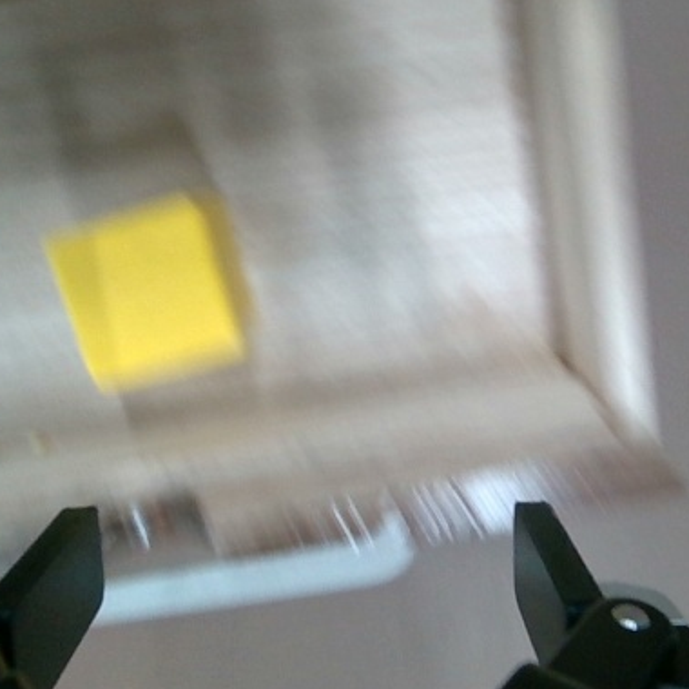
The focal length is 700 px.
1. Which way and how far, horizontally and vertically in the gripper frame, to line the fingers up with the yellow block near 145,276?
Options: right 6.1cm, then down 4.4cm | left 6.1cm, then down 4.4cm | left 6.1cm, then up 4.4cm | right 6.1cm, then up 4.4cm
left 6.1cm, then up 4.4cm
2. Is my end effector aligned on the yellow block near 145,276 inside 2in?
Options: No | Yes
No
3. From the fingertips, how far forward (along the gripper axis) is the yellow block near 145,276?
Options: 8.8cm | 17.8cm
8.8cm
